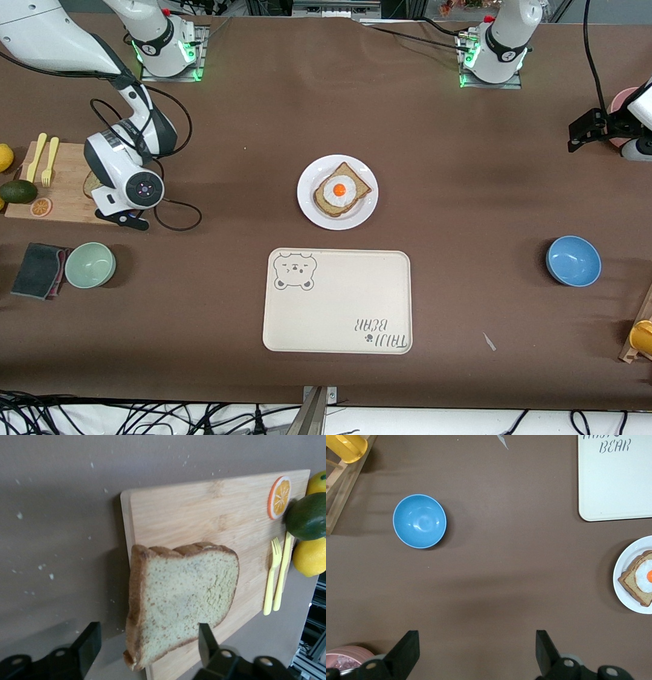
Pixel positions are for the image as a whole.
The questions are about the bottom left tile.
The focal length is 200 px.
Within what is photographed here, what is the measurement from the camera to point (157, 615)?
17.3 cm

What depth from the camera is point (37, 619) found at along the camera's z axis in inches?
5.69

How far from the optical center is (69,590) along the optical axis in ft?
0.501

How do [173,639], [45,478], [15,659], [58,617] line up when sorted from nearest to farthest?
[15,659] < [45,478] < [58,617] < [173,639]

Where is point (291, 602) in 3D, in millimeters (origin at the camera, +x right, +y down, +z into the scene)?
(338, 117, 519)

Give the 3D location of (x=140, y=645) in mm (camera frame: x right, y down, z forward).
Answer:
(-21, 76, 171)

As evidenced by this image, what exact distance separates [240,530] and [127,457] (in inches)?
6.30

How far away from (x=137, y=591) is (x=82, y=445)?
0.109 meters

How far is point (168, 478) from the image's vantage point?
0.177 m

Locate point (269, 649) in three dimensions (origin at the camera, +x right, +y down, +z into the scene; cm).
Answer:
(28.0, 24.2, 52.2)

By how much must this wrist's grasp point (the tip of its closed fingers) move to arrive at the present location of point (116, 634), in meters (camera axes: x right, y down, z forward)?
(-0.037, 0.016, 0.031)

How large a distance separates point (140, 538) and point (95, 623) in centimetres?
7.3

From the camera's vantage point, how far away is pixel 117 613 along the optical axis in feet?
0.618

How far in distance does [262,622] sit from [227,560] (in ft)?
0.957

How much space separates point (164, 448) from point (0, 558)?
14.5cm

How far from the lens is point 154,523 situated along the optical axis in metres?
0.164

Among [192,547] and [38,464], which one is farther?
[192,547]

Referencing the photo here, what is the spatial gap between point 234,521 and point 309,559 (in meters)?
0.259

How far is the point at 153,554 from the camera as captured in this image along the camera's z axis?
0.152 metres

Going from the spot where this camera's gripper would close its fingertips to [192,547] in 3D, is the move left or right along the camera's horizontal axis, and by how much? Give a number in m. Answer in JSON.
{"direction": "right", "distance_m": 0.038}

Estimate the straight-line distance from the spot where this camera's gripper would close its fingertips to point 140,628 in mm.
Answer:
9

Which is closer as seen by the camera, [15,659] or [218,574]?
[15,659]

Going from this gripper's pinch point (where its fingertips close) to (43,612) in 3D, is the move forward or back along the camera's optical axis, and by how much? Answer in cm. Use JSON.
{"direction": "back", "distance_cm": 1.8}

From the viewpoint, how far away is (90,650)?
13.4 centimetres

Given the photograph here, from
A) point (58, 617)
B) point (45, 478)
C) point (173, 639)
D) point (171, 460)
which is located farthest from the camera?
point (173, 639)

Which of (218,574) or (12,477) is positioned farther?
(218,574)

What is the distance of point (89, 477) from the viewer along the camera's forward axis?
5.42 inches
